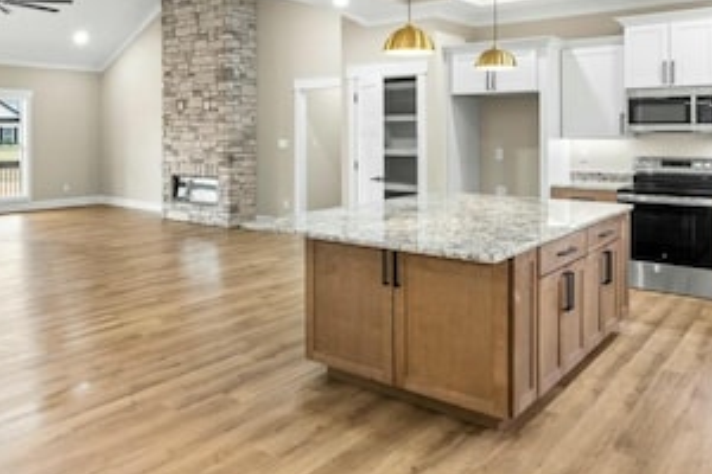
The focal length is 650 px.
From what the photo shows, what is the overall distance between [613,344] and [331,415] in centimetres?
211

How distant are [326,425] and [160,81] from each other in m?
8.81

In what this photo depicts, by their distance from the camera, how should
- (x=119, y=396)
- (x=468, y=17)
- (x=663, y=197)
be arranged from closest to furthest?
(x=119, y=396) < (x=663, y=197) < (x=468, y=17)

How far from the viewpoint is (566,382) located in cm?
381

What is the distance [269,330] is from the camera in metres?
4.63

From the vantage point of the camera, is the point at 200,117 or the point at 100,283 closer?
the point at 100,283

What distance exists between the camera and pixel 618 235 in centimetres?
439

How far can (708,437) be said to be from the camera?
3209 millimetres

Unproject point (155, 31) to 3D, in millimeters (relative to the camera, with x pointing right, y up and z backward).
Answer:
(-3477, 3552, -10592)

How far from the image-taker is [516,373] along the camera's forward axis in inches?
122

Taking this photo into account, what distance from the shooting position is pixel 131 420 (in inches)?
127

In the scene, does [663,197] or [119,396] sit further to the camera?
[663,197]

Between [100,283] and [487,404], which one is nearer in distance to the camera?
[487,404]

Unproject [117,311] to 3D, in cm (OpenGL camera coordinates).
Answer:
(-185, -55, -503)

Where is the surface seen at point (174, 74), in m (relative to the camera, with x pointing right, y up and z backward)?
(-2.83, 2.54, -9.64)

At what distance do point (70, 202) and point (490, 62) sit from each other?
9282 mm

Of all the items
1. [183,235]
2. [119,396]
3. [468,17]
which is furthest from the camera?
[183,235]

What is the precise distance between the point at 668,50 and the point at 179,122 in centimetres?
675

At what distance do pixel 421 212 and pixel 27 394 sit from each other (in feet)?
7.84

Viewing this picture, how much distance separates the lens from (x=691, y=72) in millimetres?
5606

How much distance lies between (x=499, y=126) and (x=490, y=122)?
4.8 inches

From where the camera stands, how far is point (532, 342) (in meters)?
3.27

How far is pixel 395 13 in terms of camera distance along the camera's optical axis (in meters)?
6.50
